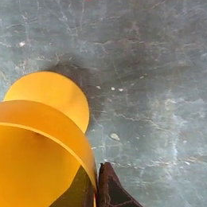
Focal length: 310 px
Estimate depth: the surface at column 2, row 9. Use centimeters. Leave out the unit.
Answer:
28.9
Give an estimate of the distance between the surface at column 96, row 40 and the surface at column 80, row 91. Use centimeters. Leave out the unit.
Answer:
5.0
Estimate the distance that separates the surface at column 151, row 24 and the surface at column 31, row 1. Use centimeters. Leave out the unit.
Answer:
10.7
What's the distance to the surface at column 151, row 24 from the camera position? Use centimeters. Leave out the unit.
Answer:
27.9
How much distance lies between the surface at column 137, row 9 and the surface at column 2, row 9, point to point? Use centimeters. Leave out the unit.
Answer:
12.1
